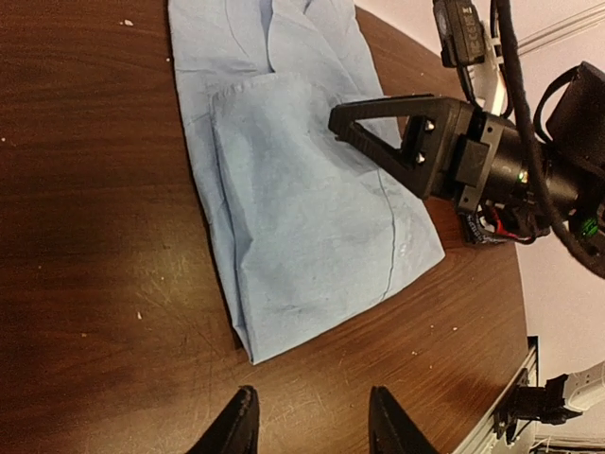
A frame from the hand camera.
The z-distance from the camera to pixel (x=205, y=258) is 21.2cm.
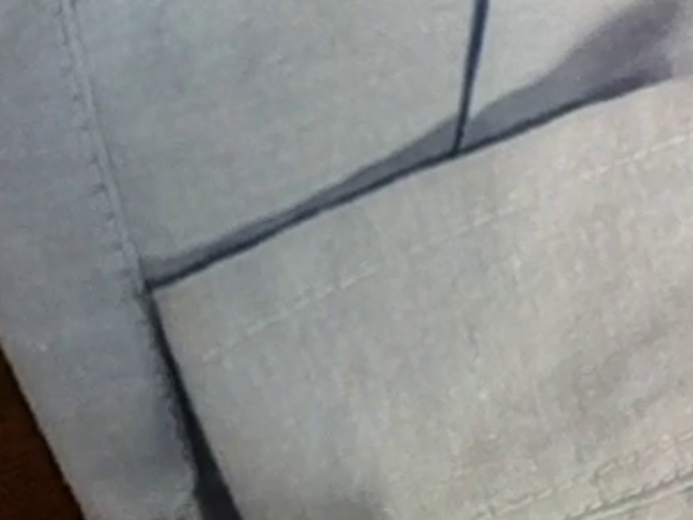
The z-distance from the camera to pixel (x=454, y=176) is 9.8cm.
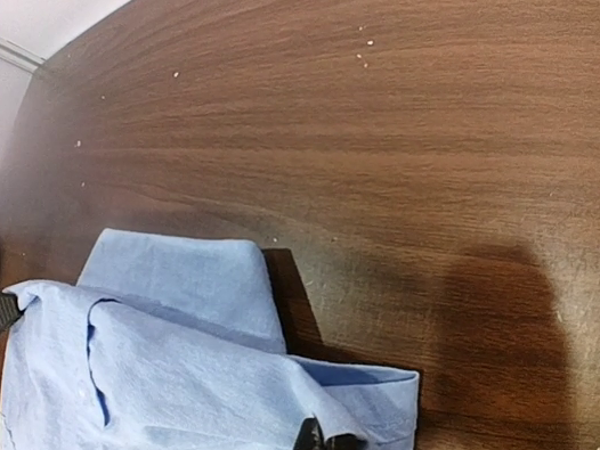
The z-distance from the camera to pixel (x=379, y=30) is 16.3cm.
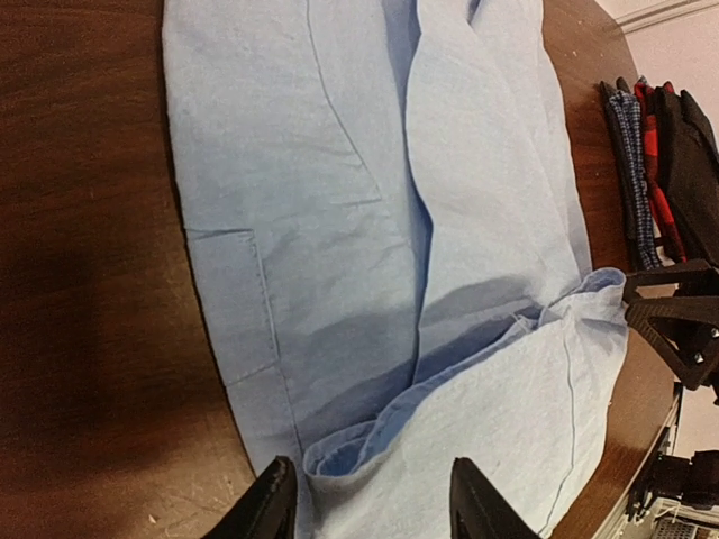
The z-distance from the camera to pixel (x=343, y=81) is 13.7cm.
